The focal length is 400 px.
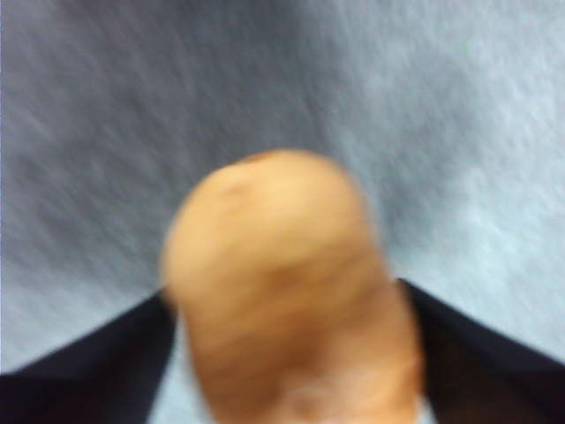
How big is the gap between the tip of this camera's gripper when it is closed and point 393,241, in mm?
42

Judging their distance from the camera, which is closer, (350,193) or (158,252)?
(350,193)

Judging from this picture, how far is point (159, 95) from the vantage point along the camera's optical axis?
124 mm

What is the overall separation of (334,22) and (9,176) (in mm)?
111

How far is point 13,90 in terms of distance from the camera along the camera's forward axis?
4.71 inches

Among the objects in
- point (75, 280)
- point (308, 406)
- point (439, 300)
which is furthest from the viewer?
point (75, 280)

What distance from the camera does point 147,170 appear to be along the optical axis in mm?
129

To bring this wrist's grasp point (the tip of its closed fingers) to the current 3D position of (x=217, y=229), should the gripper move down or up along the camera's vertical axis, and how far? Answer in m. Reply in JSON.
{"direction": "up", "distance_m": 0.023}

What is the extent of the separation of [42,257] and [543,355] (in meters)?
0.142

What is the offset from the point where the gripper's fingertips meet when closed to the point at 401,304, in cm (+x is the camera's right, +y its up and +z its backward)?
(2.7, 0.4, 3.5)

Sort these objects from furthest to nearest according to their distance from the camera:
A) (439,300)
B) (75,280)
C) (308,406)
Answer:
(75,280)
(439,300)
(308,406)

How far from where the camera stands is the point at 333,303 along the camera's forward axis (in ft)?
0.280

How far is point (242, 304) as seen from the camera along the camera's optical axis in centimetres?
8.5

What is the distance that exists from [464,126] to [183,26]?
9.7 centimetres

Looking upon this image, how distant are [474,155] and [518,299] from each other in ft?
0.194

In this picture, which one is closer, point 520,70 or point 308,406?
point 308,406

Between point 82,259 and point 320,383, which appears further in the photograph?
point 82,259

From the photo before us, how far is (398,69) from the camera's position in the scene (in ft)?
0.429

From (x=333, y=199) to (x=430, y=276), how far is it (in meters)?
0.073

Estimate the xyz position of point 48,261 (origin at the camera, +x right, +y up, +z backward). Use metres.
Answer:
(-0.078, -0.016, -0.131)

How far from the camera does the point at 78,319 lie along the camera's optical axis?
13.6 centimetres

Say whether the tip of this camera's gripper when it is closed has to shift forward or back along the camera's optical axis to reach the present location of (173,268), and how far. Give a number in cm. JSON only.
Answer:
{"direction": "back", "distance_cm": 3.6}

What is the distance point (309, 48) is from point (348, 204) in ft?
0.193

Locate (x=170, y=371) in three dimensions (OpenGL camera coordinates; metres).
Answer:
(-0.042, -0.056, -0.142)

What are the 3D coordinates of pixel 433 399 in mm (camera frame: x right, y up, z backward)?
(38, -50, -107)

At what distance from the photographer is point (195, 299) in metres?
0.089

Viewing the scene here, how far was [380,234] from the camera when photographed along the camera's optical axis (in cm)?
14.2
